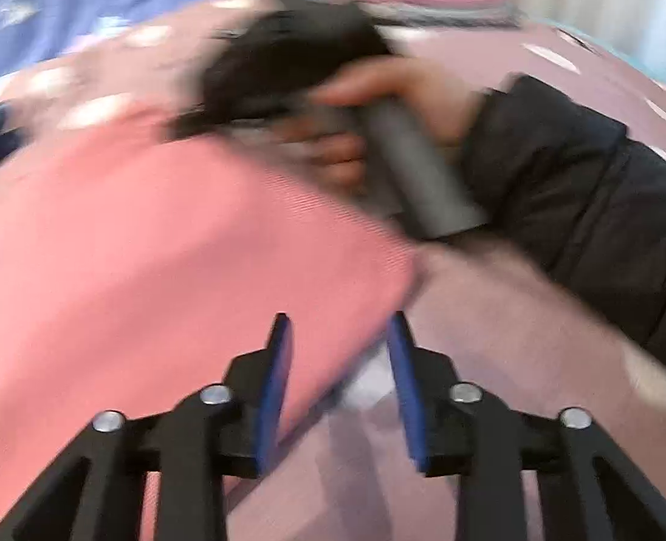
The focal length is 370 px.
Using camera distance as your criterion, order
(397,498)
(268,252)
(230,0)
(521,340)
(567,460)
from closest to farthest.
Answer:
1. (567,460)
2. (397,498)
3. (521,340)
4. (268,252)
5. (230,0)

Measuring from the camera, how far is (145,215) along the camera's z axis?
18.7cm

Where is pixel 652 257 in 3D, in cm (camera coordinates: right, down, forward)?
(14.6, -0.1, 12.5)

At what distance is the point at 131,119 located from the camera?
246mm

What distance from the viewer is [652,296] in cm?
12.6

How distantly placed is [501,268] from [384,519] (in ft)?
0.41

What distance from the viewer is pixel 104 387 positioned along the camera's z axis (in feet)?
0.43

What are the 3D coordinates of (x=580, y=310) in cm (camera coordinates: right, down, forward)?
(12.1, 2.3, 15.4)

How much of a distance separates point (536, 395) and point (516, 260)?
0.07 meters

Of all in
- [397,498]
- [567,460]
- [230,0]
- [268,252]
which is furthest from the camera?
[230,0]

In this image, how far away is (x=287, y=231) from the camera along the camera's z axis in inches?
7.06

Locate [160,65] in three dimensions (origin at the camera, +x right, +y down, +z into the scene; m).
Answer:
(-0.273, -0.311, 0.475)

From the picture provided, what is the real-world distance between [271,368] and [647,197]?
0.17 m

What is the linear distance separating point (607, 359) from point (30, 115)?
0.69 meters

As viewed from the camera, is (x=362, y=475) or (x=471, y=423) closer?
(x=471, y=423)

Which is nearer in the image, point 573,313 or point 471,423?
point 471,423

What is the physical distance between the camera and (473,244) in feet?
0.58

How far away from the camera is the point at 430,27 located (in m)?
0.34

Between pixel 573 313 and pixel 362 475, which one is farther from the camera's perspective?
pixel 573 313

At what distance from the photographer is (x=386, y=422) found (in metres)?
0.13

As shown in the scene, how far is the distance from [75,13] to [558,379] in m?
1.12

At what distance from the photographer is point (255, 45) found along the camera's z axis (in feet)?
0.50

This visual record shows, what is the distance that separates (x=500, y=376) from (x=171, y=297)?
14.6cm
